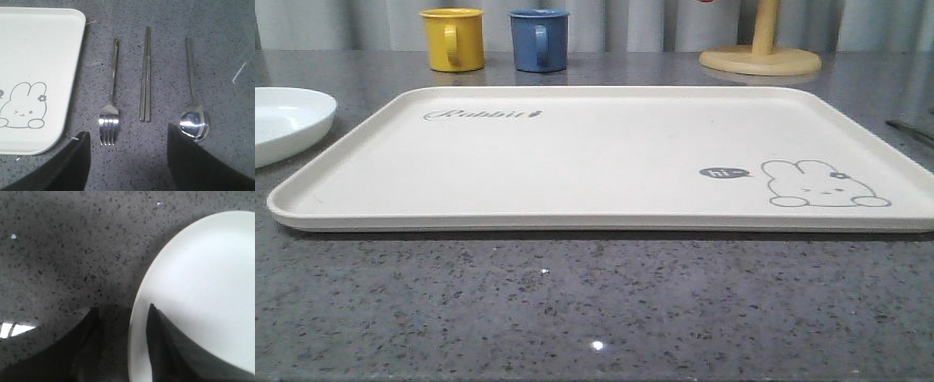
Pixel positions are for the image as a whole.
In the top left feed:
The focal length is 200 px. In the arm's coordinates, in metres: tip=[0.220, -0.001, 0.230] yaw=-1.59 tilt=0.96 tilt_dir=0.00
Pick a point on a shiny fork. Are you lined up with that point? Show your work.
Shiny fork: pixel (112, 103)
Spot straight below the gripper: (135, 182)
Gap right in the image ≈ -0.028 m
Gap up in the image ≈ 0.097 m
Image right, in the arm's axes = (cos(yaw), sin(yaw)) = (cos(-1.59), sin(-1.59)) = (-0.019, -1.000)
Image up, in the arm's axes = (-sin(yaw), cos(yaw)) = (1.000, -0.019)
Move = gap right × image right + gap up × image up = -0.028 × (-0.019, -1.000) + 0.097 × (1.000, -0.019) = (0.098, 0.026) m
New position = tip + move = (0.220, -0.001) + (0.098, 0.026) = (0.318, 0.025) m
Length of the move = √(0.098² + 0.026²) = 0.101 m
Lined up (within 0.02 m)? 0.101 ≥ 0.02, so no
